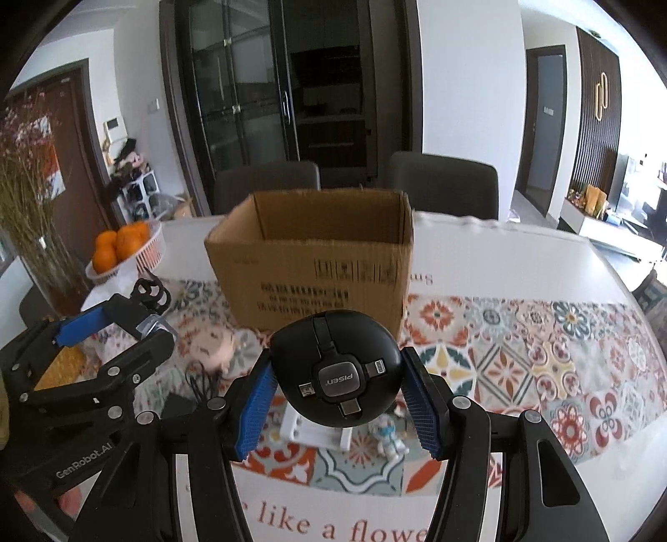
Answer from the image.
The patterned cloth near column 521, row 355 — depth (cm)?
roughly 28.5 centimeters
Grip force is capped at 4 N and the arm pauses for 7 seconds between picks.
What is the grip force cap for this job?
The grip force is capped at 4 N.
How far from the camera would you say the spot at pixel column 416, row 405 is (cm)?
roughly 8.7 centimeters
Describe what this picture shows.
A black gripper with blue pads holds a rounded black device above a white table with a patterned runner, an open cardboard box and a basket of orange fruit, with chairs and doorways behind.
The spot at pixel column 269, row 390 — depth (cm)?
roughly 9.9 centimeters
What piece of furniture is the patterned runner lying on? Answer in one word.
Table
What distance separates the point near column 313, row 432 from the camera (cm)?
roughly 24.1 centimeters
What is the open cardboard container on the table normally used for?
Packing and shipping goods
